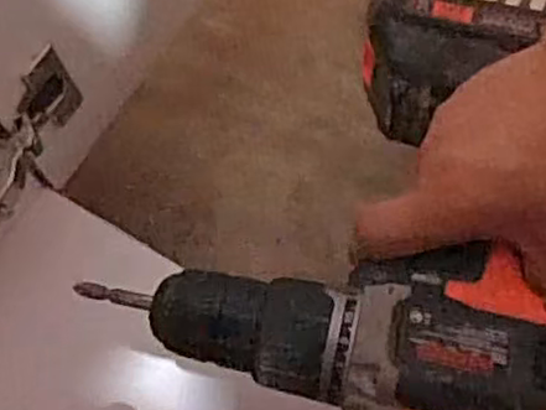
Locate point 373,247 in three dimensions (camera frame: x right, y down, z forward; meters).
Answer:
(0.045, 0.019, 0.370)

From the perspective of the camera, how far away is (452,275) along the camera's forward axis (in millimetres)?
360

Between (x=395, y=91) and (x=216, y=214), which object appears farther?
(x=216, y=214)

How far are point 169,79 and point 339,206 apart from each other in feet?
0.47

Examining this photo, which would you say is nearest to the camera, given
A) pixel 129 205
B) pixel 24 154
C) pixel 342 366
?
pixel 342 366

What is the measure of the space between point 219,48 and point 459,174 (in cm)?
27.4

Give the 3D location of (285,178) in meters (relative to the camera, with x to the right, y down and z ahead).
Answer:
(0.008, -0.017, 0.552)

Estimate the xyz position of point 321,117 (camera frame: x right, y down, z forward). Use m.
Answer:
(0.033, -0.060, 0.563)

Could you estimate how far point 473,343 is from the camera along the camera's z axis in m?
0.33

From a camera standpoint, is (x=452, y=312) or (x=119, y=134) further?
(x=119, y=134)

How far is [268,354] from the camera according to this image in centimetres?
35.4

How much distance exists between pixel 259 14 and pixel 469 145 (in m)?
0.27

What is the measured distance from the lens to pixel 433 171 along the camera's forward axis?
1.173 feet

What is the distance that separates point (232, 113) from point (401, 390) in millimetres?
281

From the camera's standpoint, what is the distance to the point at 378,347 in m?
0.33

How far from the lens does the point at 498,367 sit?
32.6 cm

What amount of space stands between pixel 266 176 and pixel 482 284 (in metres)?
0.22

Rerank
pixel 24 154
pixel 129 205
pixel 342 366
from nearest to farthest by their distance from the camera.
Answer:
pixel 342 366, pixel 24 154, pixel 129 205

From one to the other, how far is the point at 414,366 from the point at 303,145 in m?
0.25

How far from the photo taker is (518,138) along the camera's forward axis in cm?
33.9

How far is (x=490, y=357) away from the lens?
0.33 m

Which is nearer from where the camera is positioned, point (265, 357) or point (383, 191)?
point (265, 357)

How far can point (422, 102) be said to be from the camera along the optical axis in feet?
1.38
